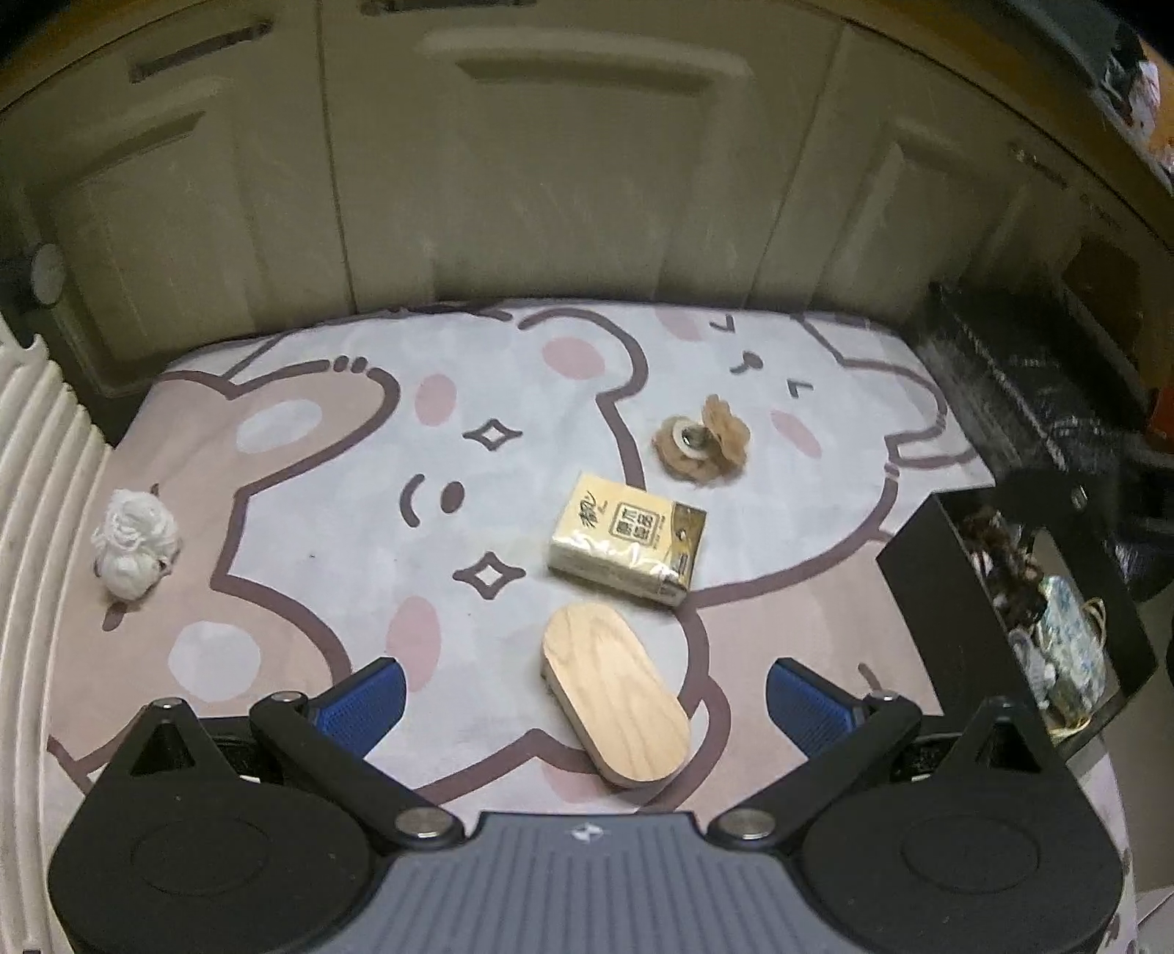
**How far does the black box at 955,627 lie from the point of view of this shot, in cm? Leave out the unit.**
25.5

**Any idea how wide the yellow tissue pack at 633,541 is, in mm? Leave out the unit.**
72

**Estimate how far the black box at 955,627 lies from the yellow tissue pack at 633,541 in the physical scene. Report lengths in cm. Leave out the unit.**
19.3

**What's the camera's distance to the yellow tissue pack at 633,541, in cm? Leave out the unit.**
27.6

